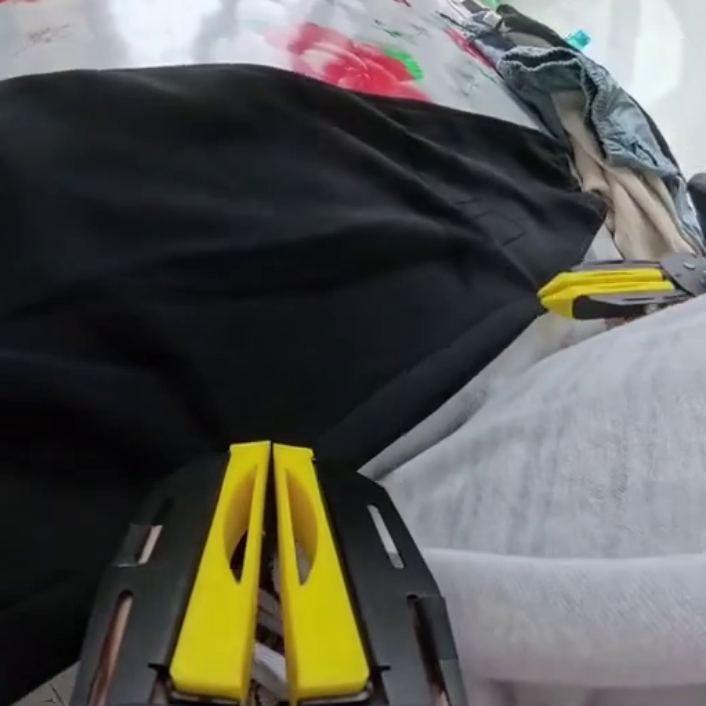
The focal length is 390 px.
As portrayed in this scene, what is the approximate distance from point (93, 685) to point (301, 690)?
1.48 inches

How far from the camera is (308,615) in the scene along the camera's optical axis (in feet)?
0.20

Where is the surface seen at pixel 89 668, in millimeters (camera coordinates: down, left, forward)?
(53, 45, 41)

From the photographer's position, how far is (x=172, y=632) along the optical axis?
0.170 feet

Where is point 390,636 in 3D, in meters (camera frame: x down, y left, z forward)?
(0.051, -0.009, 0.060)

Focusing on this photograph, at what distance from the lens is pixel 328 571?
0.237 ft

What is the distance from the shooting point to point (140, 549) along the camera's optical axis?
0.225ft

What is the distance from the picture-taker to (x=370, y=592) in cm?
6.9

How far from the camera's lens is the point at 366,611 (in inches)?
2.53

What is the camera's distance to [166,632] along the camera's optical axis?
0.05 meters

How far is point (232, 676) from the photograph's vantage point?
0.153ft

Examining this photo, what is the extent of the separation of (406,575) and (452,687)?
0.086ft

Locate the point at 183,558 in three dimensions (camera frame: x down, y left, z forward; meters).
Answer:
(0.042, 0.035, 0.068)

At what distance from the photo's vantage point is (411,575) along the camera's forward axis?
0.244 feet
